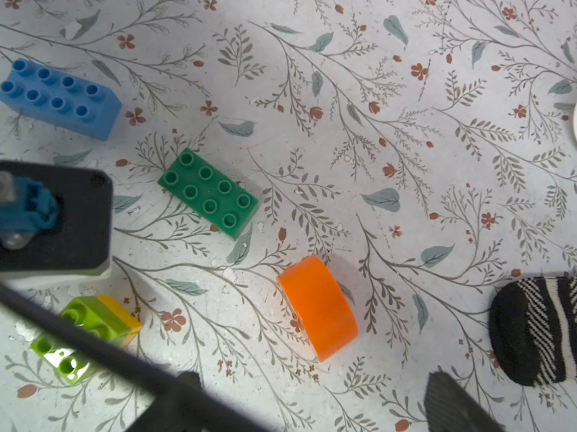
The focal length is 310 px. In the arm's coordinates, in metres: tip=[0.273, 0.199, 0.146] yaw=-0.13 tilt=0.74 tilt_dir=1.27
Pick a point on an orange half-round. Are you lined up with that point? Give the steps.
Orange half-round: at (318, 312)
Spot straight below the gripper: (286, 344)
Gap right in the image ≈ 0.017 m
Gap up in the image ≈ 0.021 m
Image right, in the arm's axes = (cos(yaw), sin(yaw)) = (cos(-0.13), sin(-0.13)) = (0.992, -0.130)
Image up, in the arm's axes = (-sin(yaw), cos(yaw)) = (0.130, 0.992)
Move = gap right × image right + gap up × image up = 0.017 × (0.992, -0.130) + 0.021 × (0.130, 0.992) = (0.020, 0.019) m
Target = tip + move = (0.273, 0.199) + (0.020, 0.019) = (0.293, 0.218) m
Length of the move = √(0.020² + 0.019²) = 0.028 m
Lined up (within 0.02 m)? 0.028 ≥ 0.02, so no
